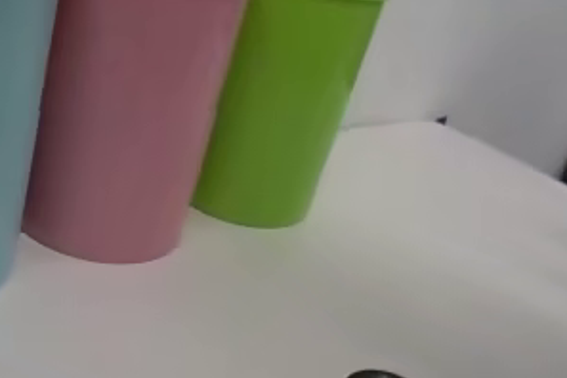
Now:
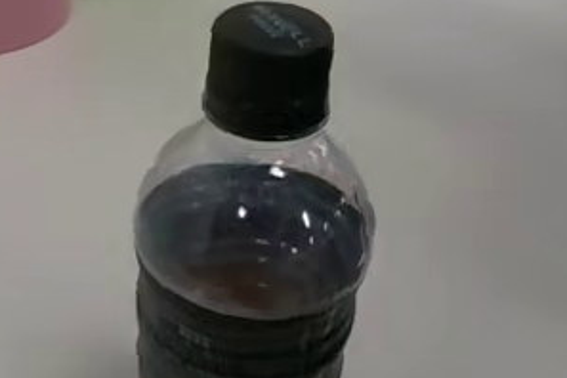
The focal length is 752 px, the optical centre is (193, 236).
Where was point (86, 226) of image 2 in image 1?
out of view
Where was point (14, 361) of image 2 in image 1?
out of view
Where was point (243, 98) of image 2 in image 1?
out of view
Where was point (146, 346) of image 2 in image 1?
out of view
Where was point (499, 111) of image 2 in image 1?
out of view
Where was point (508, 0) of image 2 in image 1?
out of view
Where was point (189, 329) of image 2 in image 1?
out of view
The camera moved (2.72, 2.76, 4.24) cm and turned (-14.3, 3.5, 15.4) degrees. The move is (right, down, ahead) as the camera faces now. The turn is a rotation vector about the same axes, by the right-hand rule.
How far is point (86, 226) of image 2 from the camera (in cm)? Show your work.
In image 1: out of view, so can't triangulate
Depth: about 39.6 cm
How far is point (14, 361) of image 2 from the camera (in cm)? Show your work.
In image 1: out of view, so can't triangulate
Depth: about 32.5 cm
